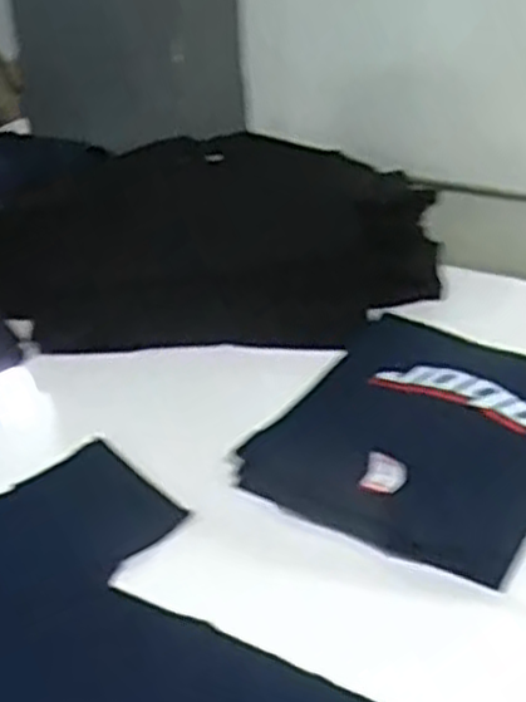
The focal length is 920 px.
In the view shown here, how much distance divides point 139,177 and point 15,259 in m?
0.202

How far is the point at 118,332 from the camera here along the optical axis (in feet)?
4.215

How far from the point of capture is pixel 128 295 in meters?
1.263

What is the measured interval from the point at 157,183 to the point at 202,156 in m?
0.074

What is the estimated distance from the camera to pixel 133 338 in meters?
1.283

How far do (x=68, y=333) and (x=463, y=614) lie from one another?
67.8cm

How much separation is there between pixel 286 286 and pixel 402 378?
289mm

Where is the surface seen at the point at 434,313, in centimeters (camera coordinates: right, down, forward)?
(22.2, -4.9, 120.1)

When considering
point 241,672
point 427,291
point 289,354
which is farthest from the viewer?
point 427,291

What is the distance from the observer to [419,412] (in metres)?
0.985

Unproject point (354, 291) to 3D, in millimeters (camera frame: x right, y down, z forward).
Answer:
(126, -81, 1282)

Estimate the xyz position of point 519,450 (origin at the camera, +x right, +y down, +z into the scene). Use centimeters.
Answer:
(25.9, 10.0, 93.9)

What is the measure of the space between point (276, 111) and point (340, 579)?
964 mm

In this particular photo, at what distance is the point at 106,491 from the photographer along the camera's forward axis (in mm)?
929

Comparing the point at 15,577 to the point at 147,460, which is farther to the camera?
the point at 147,460

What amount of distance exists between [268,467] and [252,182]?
485 millimetres

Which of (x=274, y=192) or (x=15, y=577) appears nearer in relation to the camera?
(x=15, y=577)

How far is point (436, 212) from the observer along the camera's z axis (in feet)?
4.132

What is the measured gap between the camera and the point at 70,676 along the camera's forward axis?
2.594 feet

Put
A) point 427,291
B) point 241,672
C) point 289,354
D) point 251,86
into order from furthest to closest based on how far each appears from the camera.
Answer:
1. point 251,86
2. point 427,291
3. point 289,354
4. point 241,672

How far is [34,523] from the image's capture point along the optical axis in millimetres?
897

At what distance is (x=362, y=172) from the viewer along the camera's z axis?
1255mm

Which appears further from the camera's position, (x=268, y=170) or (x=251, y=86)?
(x=251, y=86)
